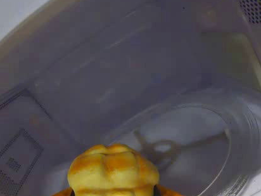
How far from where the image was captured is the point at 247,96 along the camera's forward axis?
20.8 cm

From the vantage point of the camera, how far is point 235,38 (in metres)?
0.17

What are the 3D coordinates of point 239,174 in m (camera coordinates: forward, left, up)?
(0.145, -0.092, -0.071)

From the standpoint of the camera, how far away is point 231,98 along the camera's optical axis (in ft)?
0.77

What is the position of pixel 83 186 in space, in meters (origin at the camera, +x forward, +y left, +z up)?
(0.118, 0.029, -0.064)

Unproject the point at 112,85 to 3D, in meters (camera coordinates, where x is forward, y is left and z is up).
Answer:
(0.322, 0.028, 0.022)

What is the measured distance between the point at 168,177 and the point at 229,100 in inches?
5.03

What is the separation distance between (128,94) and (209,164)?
18.8cm

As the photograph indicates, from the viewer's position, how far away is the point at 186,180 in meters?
0.18

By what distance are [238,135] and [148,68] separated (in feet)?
0.57

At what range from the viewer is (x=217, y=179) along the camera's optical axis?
6.17 inches

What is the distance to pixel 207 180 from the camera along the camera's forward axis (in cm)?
16.2

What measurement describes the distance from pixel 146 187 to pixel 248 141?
0.11 m

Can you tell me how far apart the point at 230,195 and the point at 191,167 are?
6.1 cm

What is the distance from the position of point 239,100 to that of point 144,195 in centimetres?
17.0

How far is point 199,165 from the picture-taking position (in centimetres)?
18.4

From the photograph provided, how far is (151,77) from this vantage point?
315mm

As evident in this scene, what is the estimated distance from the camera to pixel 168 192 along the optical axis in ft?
0.41
